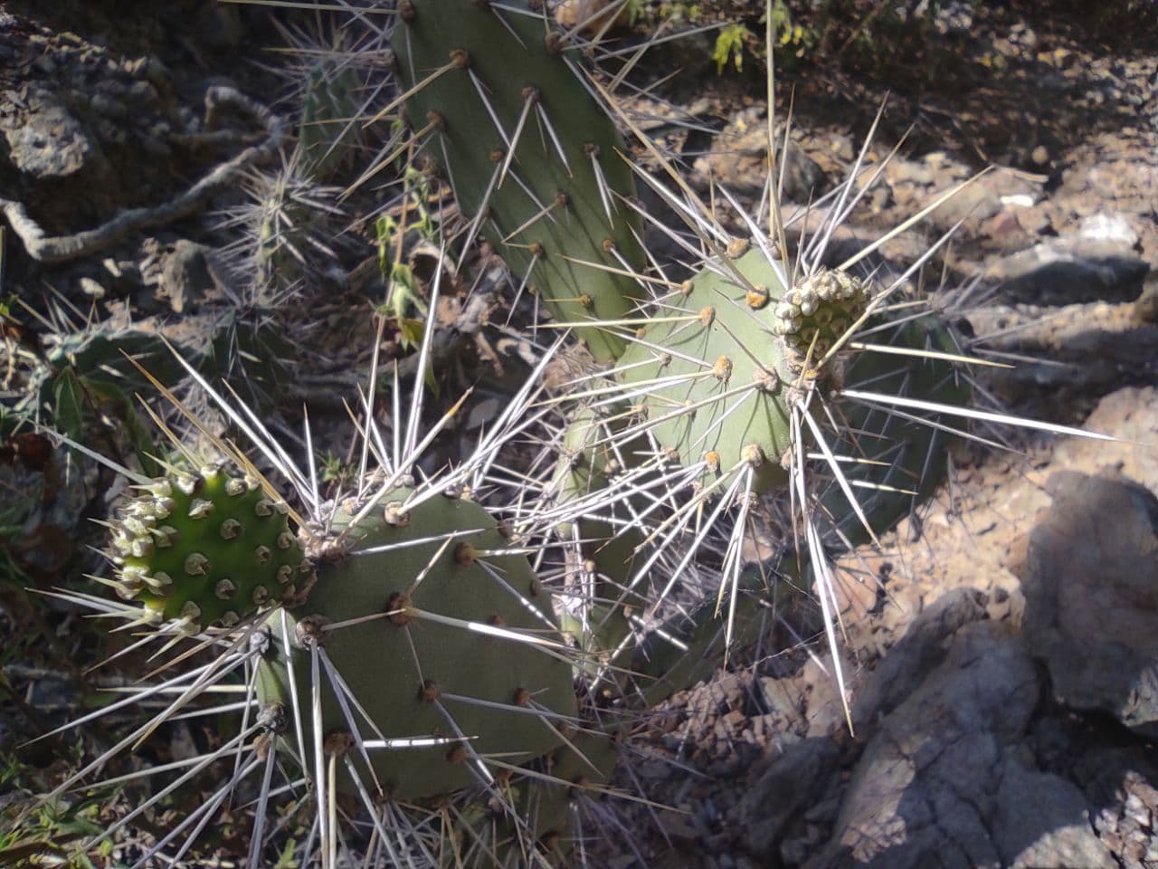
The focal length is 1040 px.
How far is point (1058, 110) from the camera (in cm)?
93.0
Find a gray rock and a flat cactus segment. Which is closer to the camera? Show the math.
Gray rock: at (1076, 267), depth: about 78.6 cm
Flat cactus segment: at (431, 648), depth: about 37.2 cm
Compare the depths: 37.2 < 78.6
Closer: flat cactus segment
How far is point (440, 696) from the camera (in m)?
0.373
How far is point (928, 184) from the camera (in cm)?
88.4
